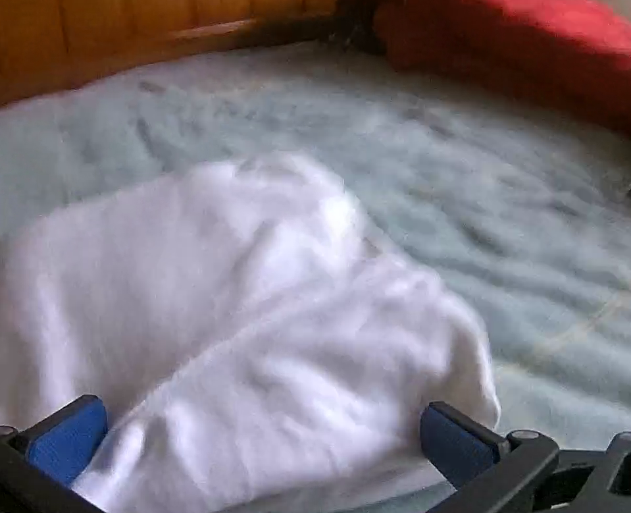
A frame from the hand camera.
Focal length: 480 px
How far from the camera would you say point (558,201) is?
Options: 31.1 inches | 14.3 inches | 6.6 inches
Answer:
14.3 inches
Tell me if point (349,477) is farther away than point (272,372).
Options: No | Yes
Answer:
No
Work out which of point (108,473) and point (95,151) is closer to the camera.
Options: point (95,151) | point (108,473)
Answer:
point (108,473)
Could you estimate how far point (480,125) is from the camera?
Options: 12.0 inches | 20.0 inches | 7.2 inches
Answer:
20.0 inches
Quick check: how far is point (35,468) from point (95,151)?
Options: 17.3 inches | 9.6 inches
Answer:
17.3 inches
